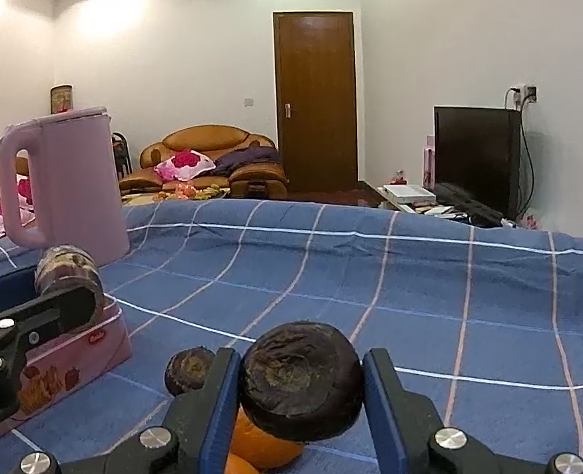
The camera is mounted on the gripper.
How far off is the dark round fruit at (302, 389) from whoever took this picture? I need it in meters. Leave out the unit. 0.11
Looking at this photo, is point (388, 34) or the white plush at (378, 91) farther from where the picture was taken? Can't see any white plush.
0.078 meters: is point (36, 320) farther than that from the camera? Yep.
